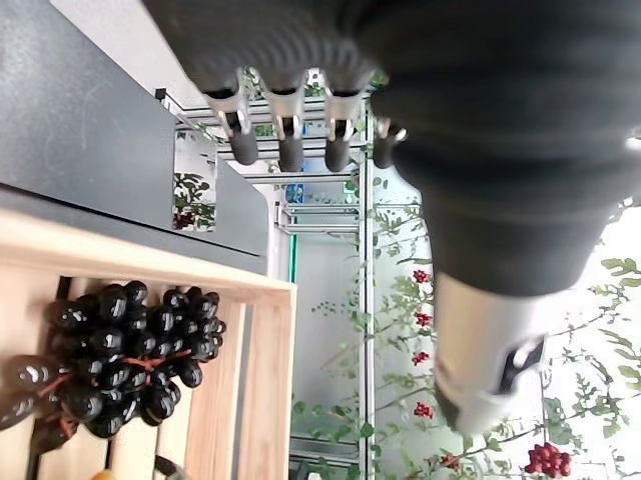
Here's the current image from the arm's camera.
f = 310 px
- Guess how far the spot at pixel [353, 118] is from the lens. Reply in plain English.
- The spot at pixel [353, 118] is at a depth of 5.8 inches.
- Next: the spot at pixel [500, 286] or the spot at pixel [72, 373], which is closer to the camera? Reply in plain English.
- Comparing the spot at pixel [500, 286] with the spot at pixel [72, 373], the nearer to the camera is the spot at pixel [500, 286].
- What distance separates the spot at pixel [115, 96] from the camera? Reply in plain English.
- The distance from the camera to the spot at pixel [115, 96] comes out to 11.5 inches.
